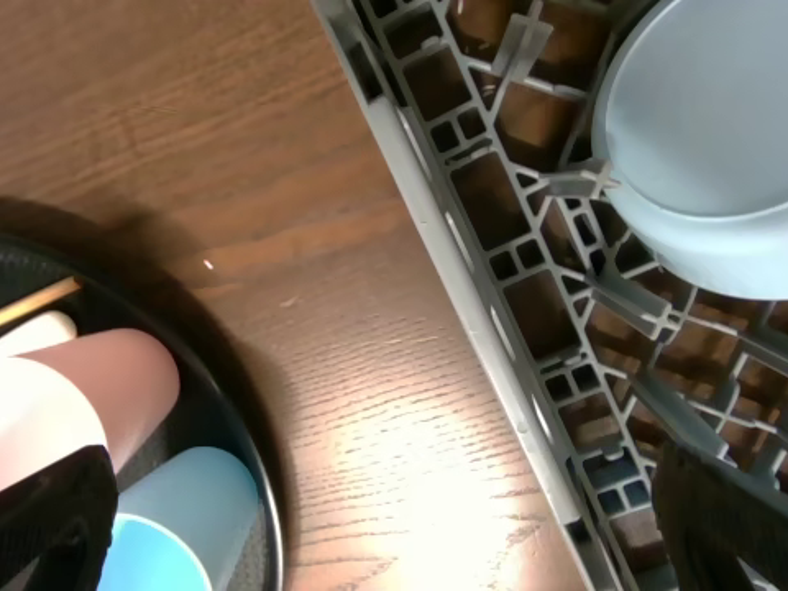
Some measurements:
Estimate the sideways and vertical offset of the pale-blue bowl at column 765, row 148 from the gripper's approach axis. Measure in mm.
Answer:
111 mm right, then 46 mm up.
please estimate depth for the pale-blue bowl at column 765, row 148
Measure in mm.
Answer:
Approximately 153 mm.
